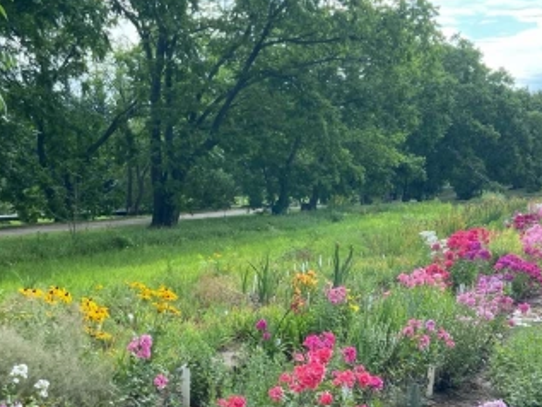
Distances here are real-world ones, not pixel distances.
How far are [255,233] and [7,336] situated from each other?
15697mm

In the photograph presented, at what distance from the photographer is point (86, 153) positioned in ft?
64.8

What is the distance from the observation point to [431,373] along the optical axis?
16.5ft

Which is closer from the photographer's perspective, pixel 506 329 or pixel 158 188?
pixel 506 329

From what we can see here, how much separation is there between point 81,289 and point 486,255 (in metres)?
4.44

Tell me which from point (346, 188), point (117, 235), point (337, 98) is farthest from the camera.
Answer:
point (346, 188)

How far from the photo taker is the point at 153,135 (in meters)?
22.4

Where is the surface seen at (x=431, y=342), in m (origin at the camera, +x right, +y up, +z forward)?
(1.15, -1.00, 5.28)

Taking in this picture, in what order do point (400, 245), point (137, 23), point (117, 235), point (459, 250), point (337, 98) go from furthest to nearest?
point (337, 98), point (137, 23), point (117, 235), point (400, 245), point (459, 250)

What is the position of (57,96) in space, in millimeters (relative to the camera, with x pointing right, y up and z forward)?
(-4877, 2427, 16967)

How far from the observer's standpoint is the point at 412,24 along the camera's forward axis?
23.3 metres

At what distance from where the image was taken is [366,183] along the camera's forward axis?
42554 millimetres

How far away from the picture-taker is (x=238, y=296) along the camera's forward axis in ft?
25.6

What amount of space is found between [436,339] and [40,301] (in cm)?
318

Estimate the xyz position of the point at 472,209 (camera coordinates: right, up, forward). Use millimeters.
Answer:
(5014, -161, 18503)

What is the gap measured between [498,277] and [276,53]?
1868cm

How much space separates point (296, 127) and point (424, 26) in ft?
16.6

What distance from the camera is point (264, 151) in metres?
29.0

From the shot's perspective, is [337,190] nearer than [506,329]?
No

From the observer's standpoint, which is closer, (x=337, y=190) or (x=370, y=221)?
(x=370, y=221)

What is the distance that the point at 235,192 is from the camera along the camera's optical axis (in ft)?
109

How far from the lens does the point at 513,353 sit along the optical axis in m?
5.17

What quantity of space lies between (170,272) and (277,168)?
2336 cm
